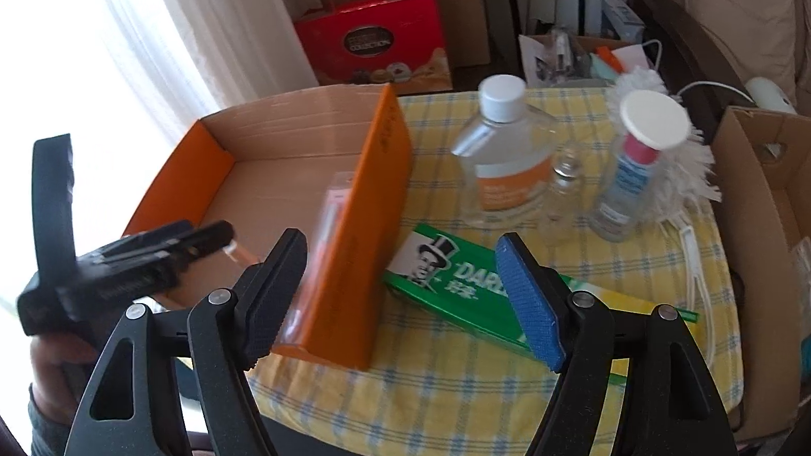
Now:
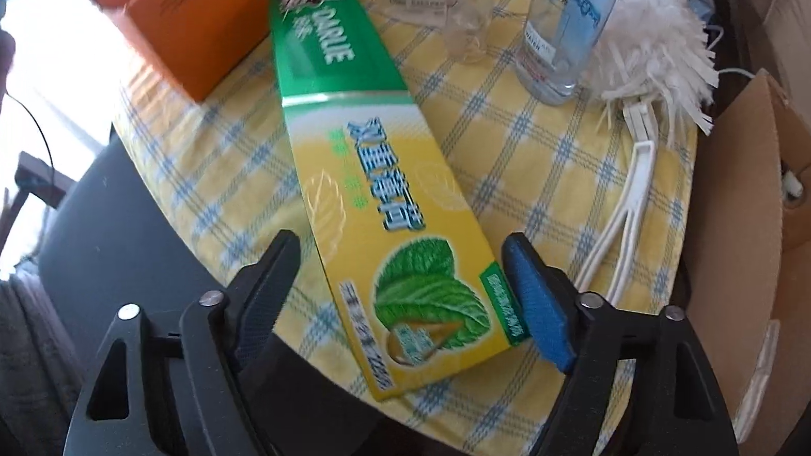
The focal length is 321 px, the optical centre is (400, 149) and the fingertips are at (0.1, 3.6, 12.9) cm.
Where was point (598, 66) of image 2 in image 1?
[649, 206]
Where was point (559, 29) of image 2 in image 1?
[630, 206]
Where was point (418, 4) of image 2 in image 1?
[512, 217]
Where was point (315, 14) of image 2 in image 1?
[458, 274]
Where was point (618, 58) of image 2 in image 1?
[660, 195]
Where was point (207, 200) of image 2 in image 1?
[446, 436]
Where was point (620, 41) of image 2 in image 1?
[657, 182]
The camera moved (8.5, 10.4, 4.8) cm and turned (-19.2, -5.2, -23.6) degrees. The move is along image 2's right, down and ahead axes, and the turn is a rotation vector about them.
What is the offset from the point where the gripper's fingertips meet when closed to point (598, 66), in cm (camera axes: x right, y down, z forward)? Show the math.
In image 1: (649, 206)
Lens distortion: too large to triangulate
Estimated depth: about 15.2 cm
Right of the camera: about 11.2 cm
Down from the camera: about -4.7 cm
Offset = (right, down, depth) - fingertips = (11.2, -4.7, 15.2) - (0.1, 3.6, 12.9) = (11.1, -8.3, 2.3) cm
Between the fingers? no
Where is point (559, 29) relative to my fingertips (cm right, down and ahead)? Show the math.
In image 1: (630, 206)
Lens distortion: too large to triangulate
Estimated depth: about 13.8 cm
Right of the camera: about 7.9 cm
Down from the camera: about -6.0 cm
Offset = (right, down, depth) - fingertips = (7.9, -6.0, 13.8) - (0.1, 3.6, 12.9) = (7.8, -9.6, 0.9) cm
Between the fingers? no
